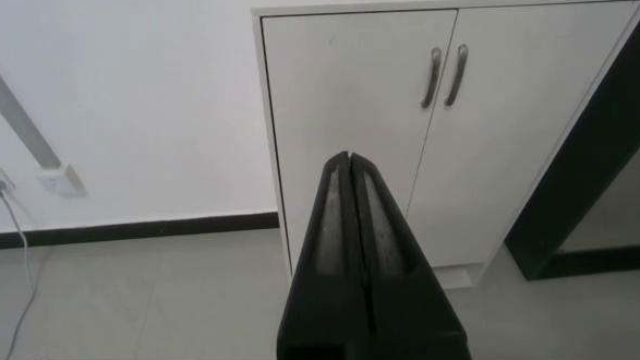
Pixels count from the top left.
The handles @ column 458, row 75 — depth?
0.506 metres

Find the distance between the spot at column 123, row 277 and the camera.
1.030 metres

What's the distance from my viewpoint to the spot at column 252, row 243?
1.105 metres

what depth is the spot at column 571, row 270 at
1.036 metres

Which has the larger distance to the camera, the spot at column 299, row 225 or the spot at column 103, row 172?
the spot at column 103, row 172

What distance separates the spot at column 252, row 243 from the handles @ column 458, row 75?
0.801 metres

the spot at column 628, row 260 or the spot at column 303, row 128 nearer to camera
the spot at column 303, row 128

